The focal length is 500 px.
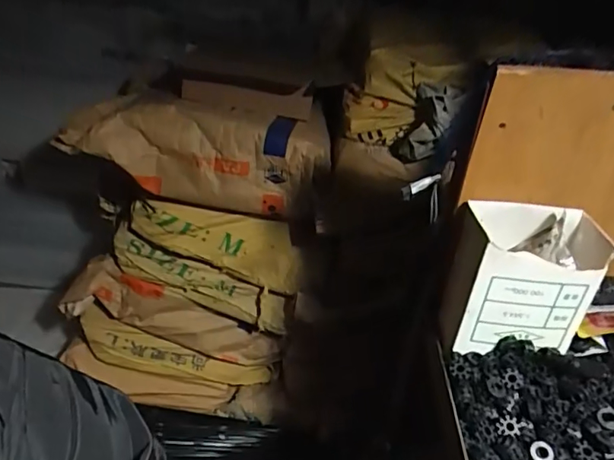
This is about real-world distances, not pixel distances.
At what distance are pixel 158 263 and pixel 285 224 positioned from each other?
33.5cm

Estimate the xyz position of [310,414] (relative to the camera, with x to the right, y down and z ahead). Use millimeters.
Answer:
(7, 471, 1254)

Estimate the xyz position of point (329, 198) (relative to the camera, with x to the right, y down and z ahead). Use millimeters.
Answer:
(43, -63, 999)

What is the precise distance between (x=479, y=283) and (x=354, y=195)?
20.26 inches

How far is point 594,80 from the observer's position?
0.47 m

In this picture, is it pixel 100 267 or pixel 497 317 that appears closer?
pixel 497 317

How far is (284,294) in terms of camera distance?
109.4cm

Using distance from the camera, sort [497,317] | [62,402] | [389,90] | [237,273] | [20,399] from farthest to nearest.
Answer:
[237,273], [389,90], [497,317], [62,402], [20,399]

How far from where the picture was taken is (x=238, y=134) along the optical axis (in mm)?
997

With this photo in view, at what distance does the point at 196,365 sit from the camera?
4.315 ft

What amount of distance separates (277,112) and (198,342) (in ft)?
2.04

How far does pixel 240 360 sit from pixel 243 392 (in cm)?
11.4

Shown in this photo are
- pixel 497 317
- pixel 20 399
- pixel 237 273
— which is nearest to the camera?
pixel 20 399

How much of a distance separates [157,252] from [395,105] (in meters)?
0.62

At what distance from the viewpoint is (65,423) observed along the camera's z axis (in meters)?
0.26

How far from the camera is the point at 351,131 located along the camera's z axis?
1.06m

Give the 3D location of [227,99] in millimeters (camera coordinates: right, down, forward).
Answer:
(-164, -265, 1020)

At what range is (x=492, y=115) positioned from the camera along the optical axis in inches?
18.97

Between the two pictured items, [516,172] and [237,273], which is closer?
[516,172]

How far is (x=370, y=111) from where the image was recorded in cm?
102.3

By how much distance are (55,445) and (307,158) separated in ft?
2.44

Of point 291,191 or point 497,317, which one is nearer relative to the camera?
point 497,317

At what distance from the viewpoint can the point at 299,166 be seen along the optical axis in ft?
3.12
